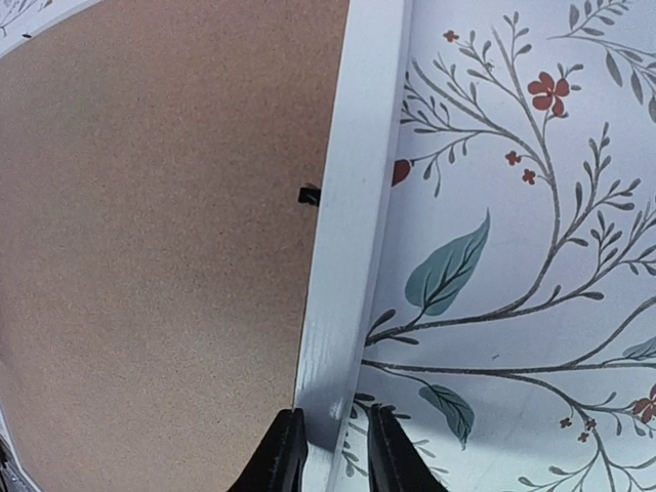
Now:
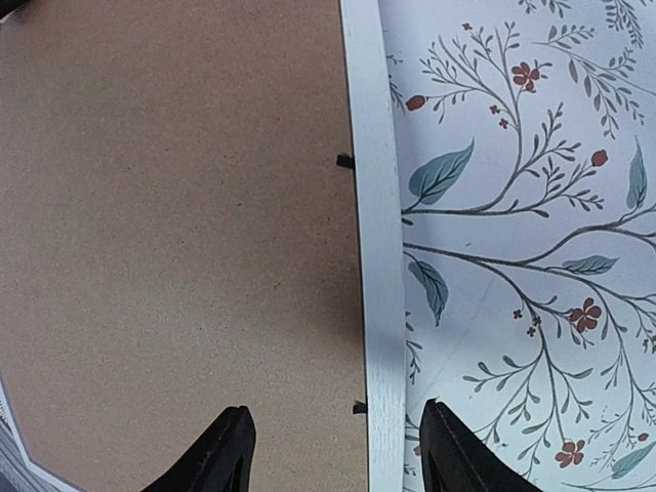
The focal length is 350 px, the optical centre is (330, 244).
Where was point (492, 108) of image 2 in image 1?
[509, 156]
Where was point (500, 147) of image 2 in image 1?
[528, 213]
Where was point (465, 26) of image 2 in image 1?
[449, 35]
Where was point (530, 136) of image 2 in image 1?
[569, 187]
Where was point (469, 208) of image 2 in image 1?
[493, 311]
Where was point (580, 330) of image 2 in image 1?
[646, 420]
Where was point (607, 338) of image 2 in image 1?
out of view
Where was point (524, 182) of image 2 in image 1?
[567, 259]
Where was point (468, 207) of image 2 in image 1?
[492, 309]
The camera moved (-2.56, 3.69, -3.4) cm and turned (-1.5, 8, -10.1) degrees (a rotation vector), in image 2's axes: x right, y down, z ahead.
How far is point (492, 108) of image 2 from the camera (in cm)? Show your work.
Same point in image 1: (509, 156)
Lens distortion: too large to triangulate
Depth by eye ≈ 12.5 cm
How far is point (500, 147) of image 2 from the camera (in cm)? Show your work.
Same point in image 1: (528, 213)
Lens distortion: too large to triangulate
Depth by eye ≈ 12.5 cm
